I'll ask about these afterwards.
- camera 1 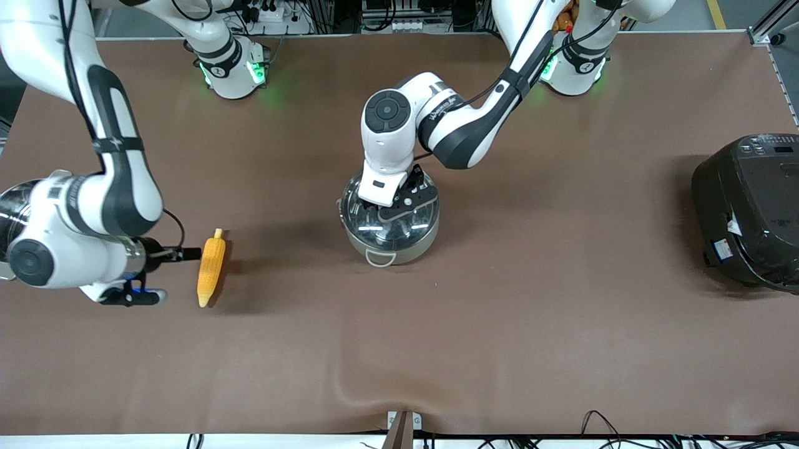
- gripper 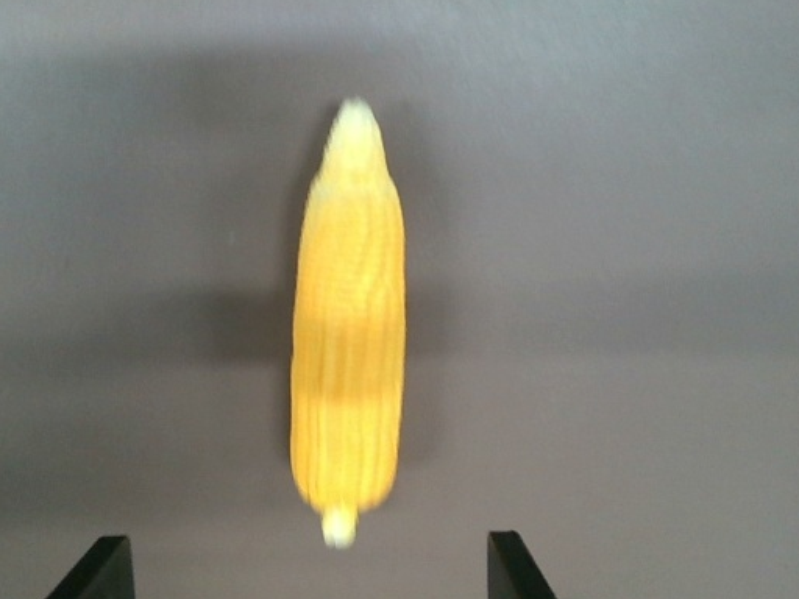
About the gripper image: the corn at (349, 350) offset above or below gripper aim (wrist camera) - up by 38 mm
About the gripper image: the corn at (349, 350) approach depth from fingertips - 90 mm
